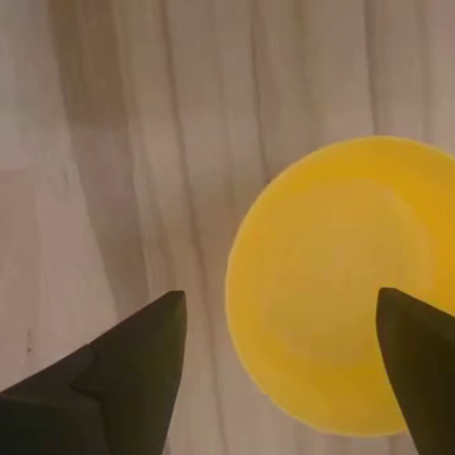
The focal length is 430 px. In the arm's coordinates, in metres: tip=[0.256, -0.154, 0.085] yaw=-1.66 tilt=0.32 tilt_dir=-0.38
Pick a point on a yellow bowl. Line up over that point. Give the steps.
Yellow bowl: at (378, 217)
Where the gripper would land: (249, 263)
Offset right in the picture ≈ 0.063 m
Offset up in the picture ≈ 0.022 m
Picture right, in the arm's axes = (cos(yaw), sin(yaw)) = (cos(-1.66), sin(-1.66)) = (-0.089, -0.996)
Picture up, in the arm's axes = (-sin(yaw), cos(yaw)) = (0.996, -0.089)
Move = offset right × picture right + offset up × picture up = 0.063 × (-0.089, -0.996) + 0.022 × (0.996, -0.089) = (0.016, -0.065) m
New position = tip + move = (0.256, -0.154) + (0.016, -0.065) = (0.272, -0.219) m
Length of the move = √(0.016² + (-0.065)²) = 0.067 m
Lined up already (within 0.02 m)? 0.067 ≥ 0.02, so no
